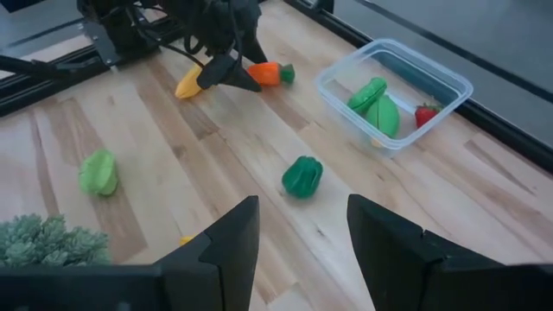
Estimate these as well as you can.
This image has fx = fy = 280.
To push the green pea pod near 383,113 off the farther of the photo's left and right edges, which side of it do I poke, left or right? right
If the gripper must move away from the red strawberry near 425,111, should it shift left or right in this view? left
